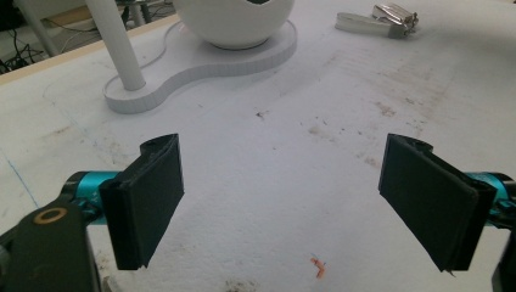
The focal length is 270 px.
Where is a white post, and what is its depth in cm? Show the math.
Position in the image: (113, 34)
Opposite edges: (107, 47), (128, 37)
Apparent size = sqrt((128 - 107)**2 + (47 - 37)**2) = 23 px
Actual size ~ 1.9 cm
Depth = focal length * actual size / apparent size = 270 * 1.9 / 23 = 22.3 cm
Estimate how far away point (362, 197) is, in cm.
18.2
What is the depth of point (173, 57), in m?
0.299
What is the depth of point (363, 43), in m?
0.351
